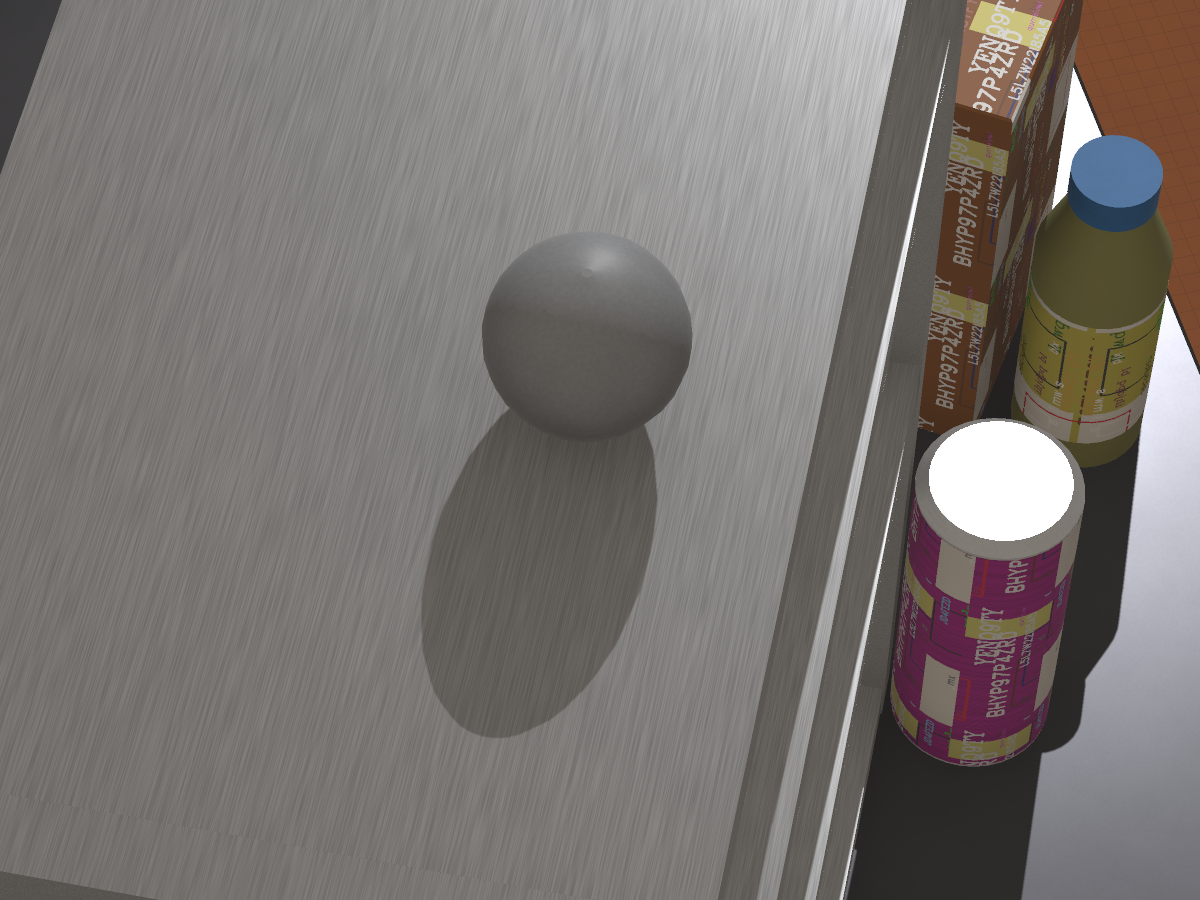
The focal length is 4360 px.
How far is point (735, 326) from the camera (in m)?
0.85
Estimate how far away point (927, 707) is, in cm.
142.6
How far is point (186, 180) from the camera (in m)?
0.87
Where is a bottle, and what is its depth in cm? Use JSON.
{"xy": [1095, 303], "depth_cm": 144.1}
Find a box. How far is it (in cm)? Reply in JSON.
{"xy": [995, 194], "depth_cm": 140.9}
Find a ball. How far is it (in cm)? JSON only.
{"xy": [587, 336], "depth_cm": 80.4}
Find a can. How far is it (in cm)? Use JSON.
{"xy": [985, 590], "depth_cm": 135.8}
